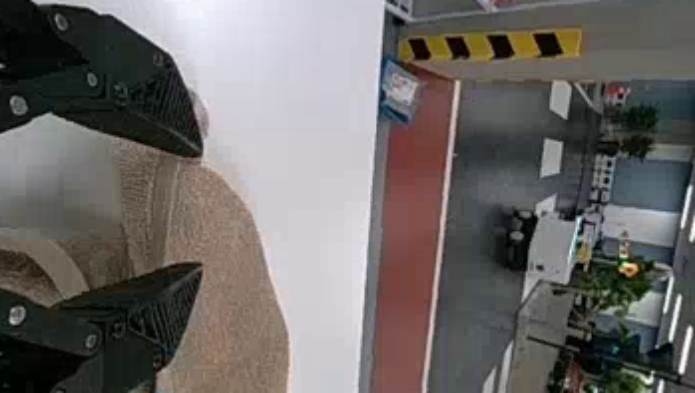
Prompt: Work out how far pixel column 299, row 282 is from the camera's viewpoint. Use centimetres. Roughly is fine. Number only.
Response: 39

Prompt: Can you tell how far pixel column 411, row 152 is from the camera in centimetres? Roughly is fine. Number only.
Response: 243

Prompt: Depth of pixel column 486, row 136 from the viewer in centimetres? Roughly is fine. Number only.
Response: 362

